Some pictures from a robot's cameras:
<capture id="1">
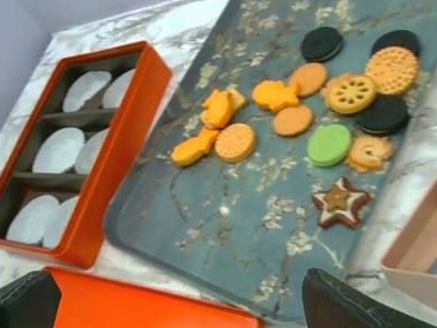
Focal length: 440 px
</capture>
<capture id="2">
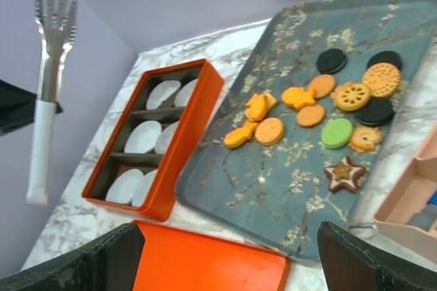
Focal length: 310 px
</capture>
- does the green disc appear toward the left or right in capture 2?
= right
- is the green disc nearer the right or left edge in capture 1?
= right
